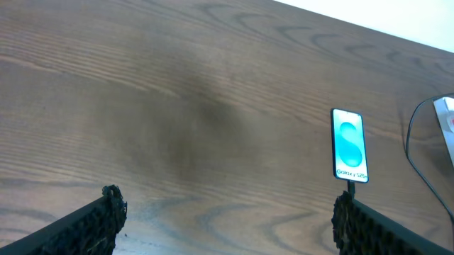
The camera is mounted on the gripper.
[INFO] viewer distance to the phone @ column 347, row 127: 50.6 cm.
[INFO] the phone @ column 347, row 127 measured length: 15.6 cm.
